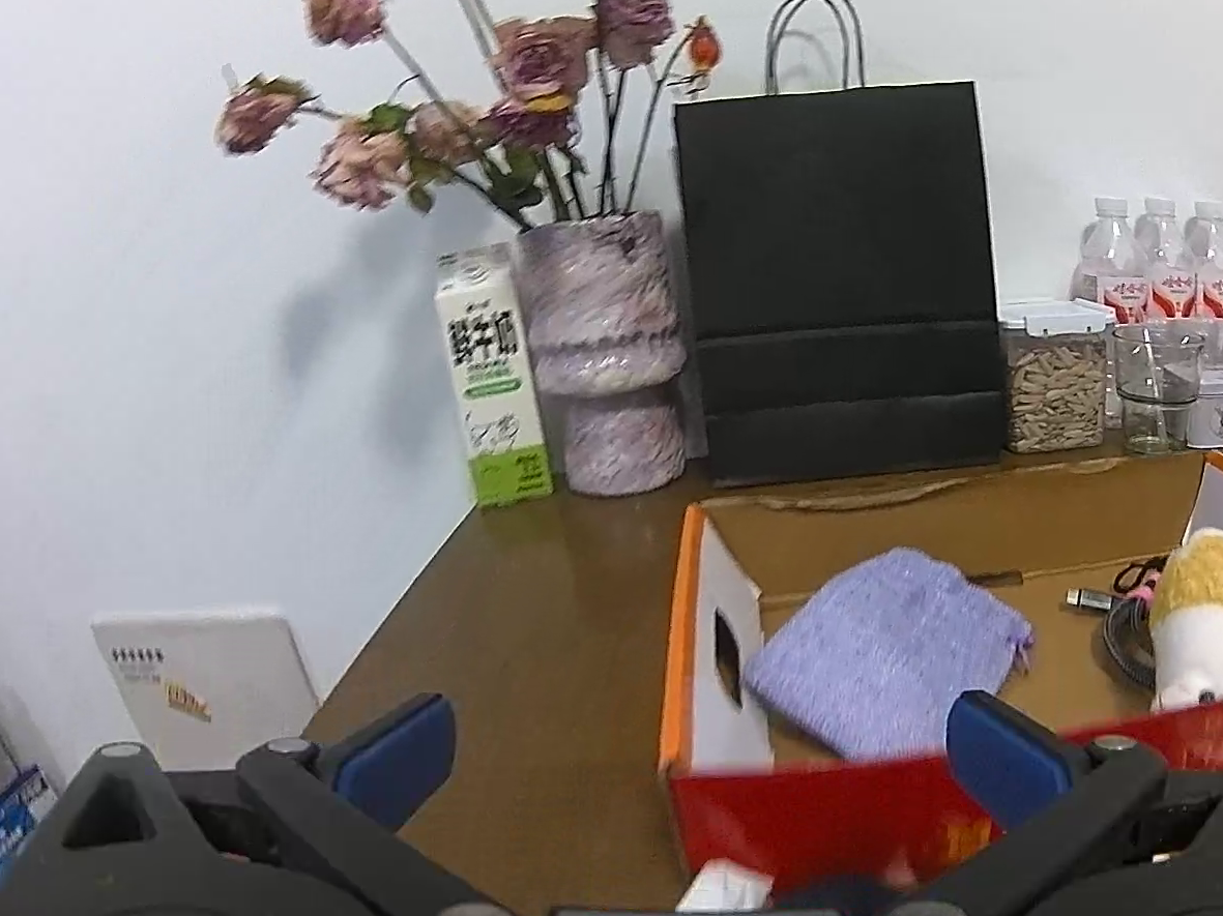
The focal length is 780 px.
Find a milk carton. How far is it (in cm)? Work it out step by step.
Pixel: (481, 317)
Edge pixels: (453, 383), (530, 369)
Span in the image = √((530 - 453)² + (383 - 369)²) = 78 px
Physical span ≈ 7.2 cm
Depth = focal length × physical span / span in the image = 780 × 7.2 / 78 = 72.0 cm
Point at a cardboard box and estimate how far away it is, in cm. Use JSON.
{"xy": [762, 798], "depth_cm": 22.9}
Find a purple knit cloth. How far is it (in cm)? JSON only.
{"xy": [872, 667], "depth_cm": 34.1}
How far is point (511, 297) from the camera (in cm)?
65.4
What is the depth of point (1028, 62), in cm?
62.2
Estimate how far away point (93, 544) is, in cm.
89.3
